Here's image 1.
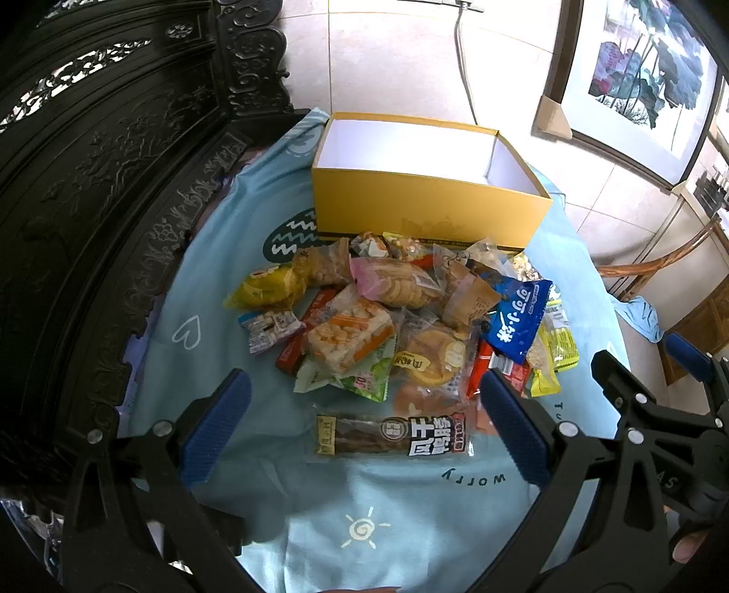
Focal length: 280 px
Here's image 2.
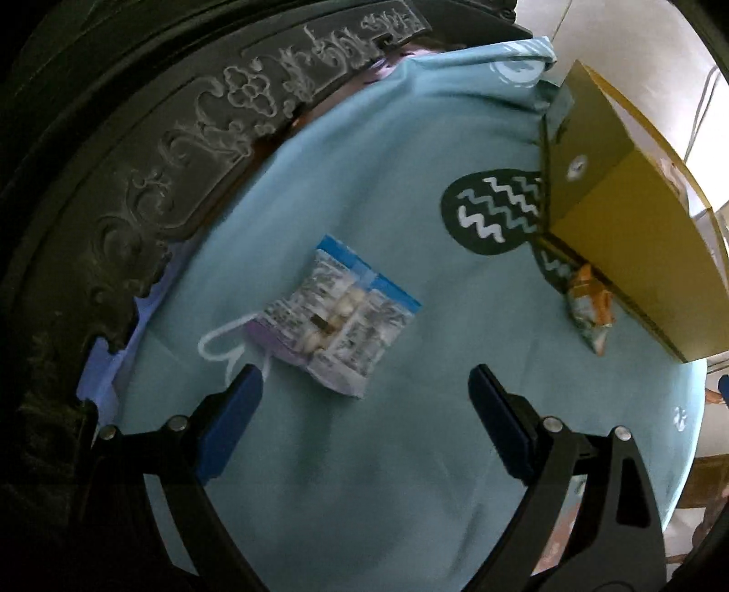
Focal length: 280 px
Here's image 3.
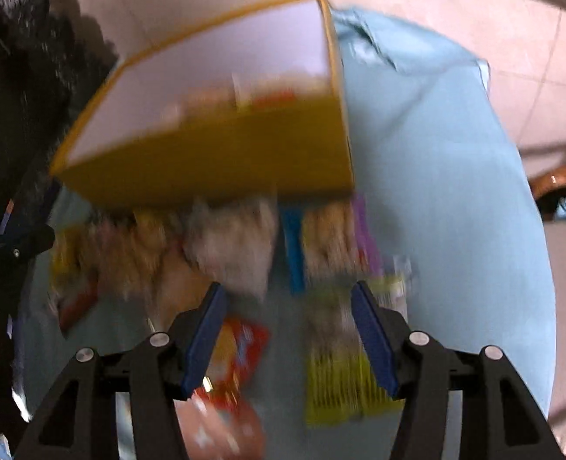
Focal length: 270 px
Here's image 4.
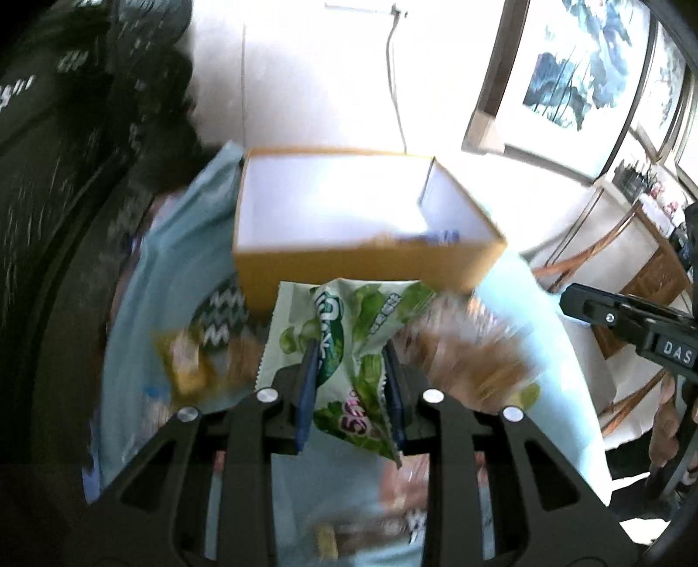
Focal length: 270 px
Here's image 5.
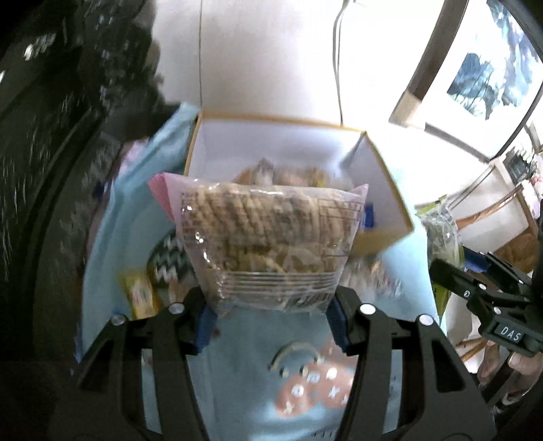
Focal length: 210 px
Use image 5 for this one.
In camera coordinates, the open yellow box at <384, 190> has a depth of 33.1 cm.
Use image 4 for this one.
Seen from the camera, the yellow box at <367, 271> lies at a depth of 28.1 cm.
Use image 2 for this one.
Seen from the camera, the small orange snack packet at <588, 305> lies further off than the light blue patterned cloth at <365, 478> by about 3.3 cm.
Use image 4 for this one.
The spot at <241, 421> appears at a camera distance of 6.3 cm.
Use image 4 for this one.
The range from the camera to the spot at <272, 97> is 38.7 cm.
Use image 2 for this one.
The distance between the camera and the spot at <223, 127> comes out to 11.5 cm.
